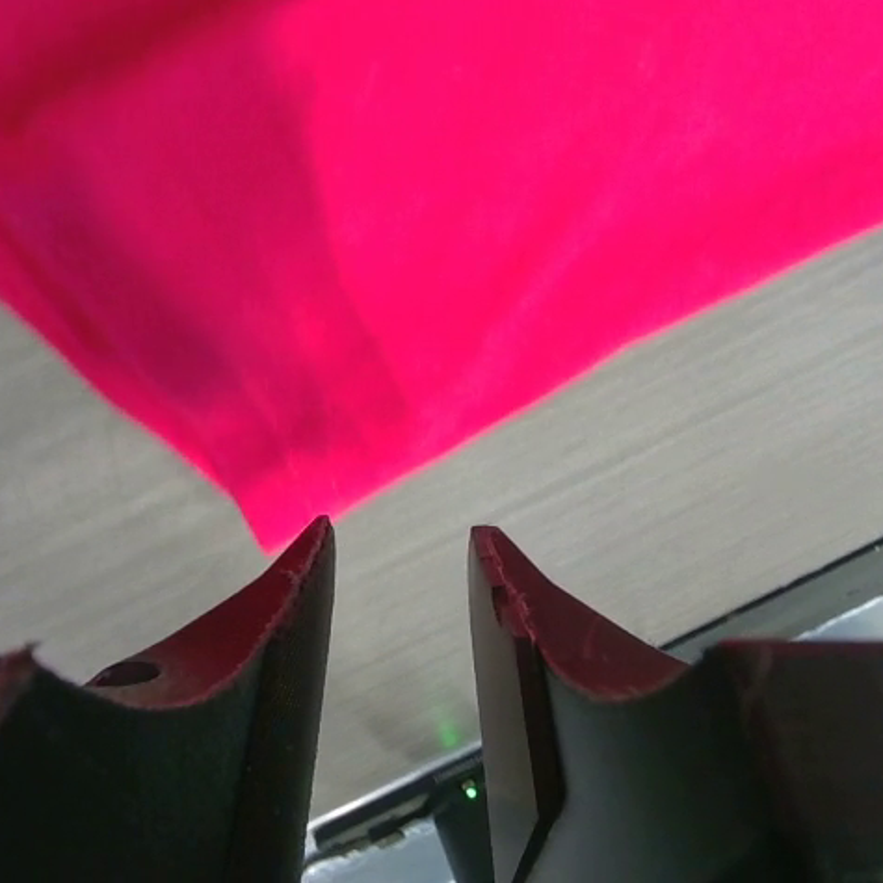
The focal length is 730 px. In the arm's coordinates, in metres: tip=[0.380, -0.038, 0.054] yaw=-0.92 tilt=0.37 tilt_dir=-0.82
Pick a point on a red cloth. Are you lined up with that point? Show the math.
Red cloth: at (322, 227)
Spot straight below the gripper: (348, 407)
Offset right in the image ~ -0.003 m
Offset up in the image ~ 0.051 m
Image right, in the arm's axes = (cos(yaw), sin(yaw)) = (cos(-0.92), sin(-0.92)) = (0.606, -0.796)
Image up, in the arm's axes = (-sin(yaw), cos(yaw)) = (0.796, 0.606)
Move = offset right * image right + offset up * image up = -0.003 * (0.606, -0.796) + 0.051 * (0.796, 0.606) = (0.039, 0.033) m
New position = tip + move = (0.380, -0.038) + (0.039, 0.033) = (0.419, -0.005) m
Length of the move = sqrt(0.039**2 + 0.033**2) = 0.051 m
Lined up (within 0.02 m)? 0.051 >= 0.02, so no
